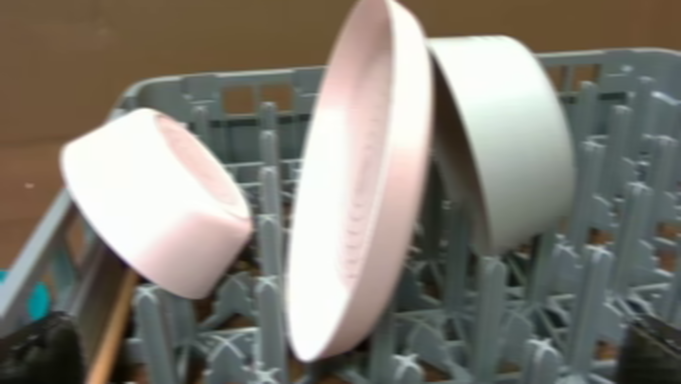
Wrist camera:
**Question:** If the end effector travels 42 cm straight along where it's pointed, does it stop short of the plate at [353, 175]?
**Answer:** nope

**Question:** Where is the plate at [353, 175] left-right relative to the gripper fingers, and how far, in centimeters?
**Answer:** 0.2 cm right

